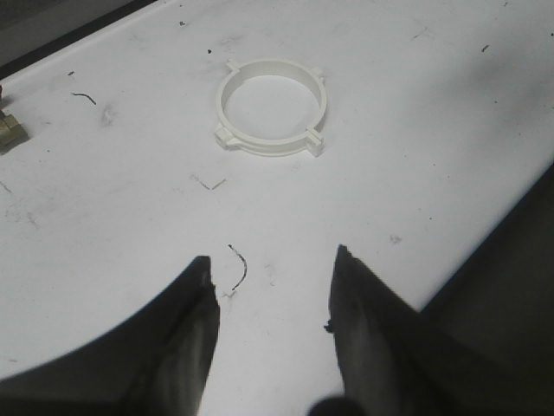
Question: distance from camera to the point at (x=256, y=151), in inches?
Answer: ~16.8in

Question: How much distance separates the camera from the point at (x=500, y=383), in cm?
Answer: ~6.5cm

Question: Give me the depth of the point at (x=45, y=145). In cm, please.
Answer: ~44.0cm

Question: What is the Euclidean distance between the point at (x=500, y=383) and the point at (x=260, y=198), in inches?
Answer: ~13.5in

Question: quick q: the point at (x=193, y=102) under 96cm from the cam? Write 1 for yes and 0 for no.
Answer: 1

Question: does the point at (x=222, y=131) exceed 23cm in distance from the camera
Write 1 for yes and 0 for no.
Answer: 1

